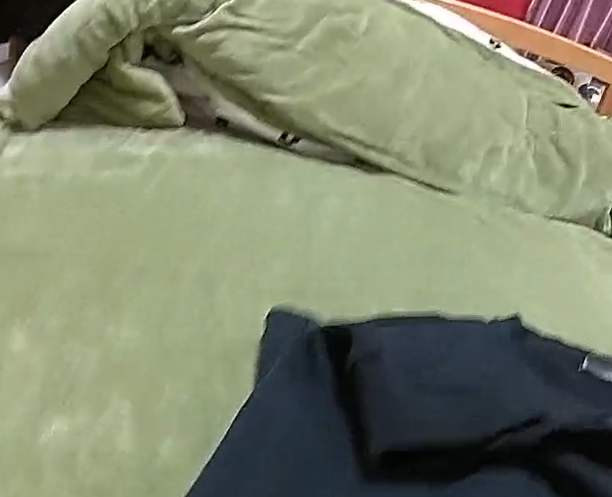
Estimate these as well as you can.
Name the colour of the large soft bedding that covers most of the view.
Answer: light green
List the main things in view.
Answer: bedding, dark garment, wooden rail
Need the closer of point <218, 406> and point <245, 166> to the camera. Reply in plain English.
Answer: Of point <218, 406> and point <245, 166>, the shallower in depth is point <218, 406>.
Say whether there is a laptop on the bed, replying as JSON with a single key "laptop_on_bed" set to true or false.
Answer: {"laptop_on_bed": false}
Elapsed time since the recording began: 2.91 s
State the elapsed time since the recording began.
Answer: 2.91 s
